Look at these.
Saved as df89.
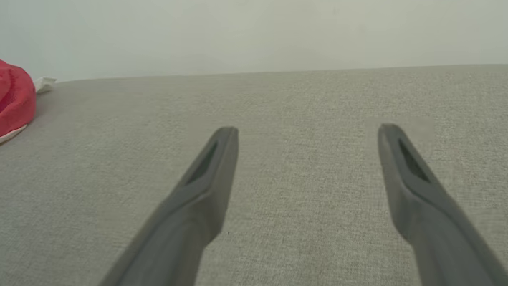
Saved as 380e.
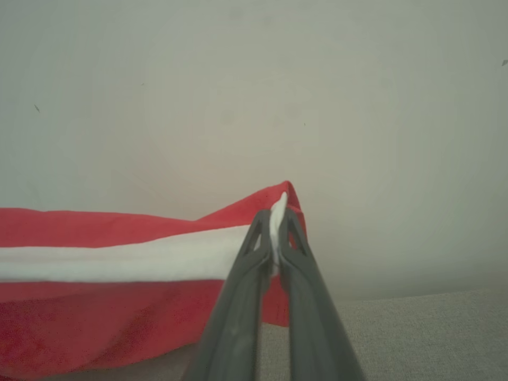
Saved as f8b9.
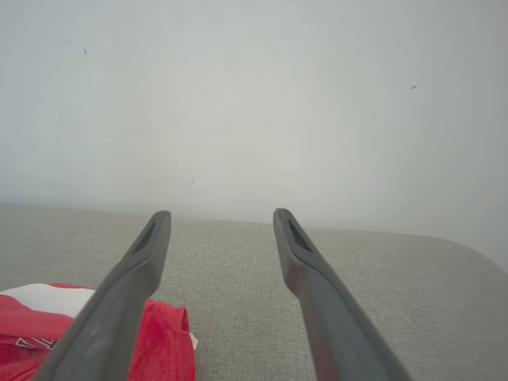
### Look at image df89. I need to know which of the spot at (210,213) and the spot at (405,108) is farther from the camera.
the spot at (405,108)

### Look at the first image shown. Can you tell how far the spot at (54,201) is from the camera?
~31.8 centimeters

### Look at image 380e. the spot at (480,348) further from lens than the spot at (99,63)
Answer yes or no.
no

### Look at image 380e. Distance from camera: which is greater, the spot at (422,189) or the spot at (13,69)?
the spot at (13,69)

